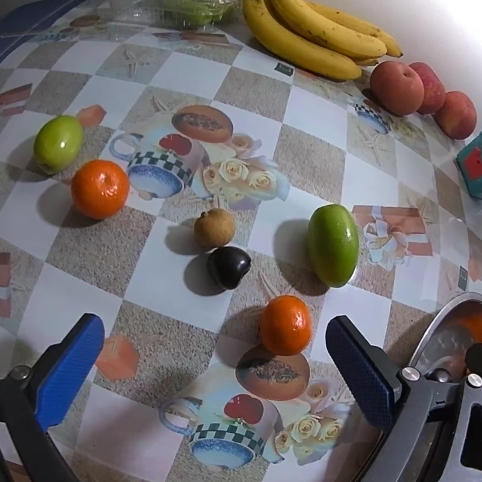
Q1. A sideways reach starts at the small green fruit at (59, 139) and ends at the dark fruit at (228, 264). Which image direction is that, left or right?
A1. right

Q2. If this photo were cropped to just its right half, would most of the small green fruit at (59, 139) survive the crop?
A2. no

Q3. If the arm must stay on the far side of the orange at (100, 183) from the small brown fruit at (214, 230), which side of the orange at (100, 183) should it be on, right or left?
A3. left

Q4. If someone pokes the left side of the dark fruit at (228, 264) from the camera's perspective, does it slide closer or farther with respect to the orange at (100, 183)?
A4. farther

